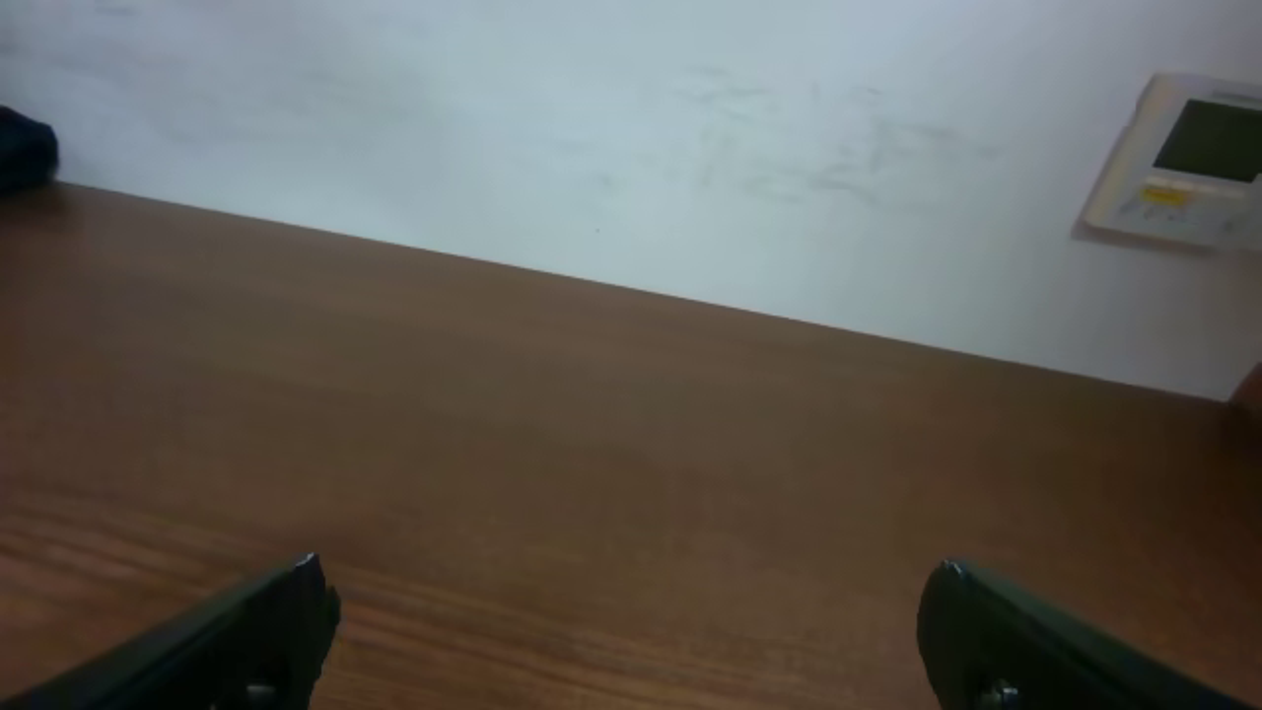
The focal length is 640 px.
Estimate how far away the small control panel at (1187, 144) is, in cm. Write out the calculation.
Physical size ~ 12.9 cm
Edge pixels: (1171, 239), (1199, 78)
Size in the image = sqrt((1199 - 1171)**2 + (239 - 78)**2) = 163 px
Depth = focal length * physical size / size in the image = 640 * 12.9 / 163 = 50.7 cm
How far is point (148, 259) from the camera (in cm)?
53.1
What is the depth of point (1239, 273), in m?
0.559
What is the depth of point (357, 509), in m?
0.329
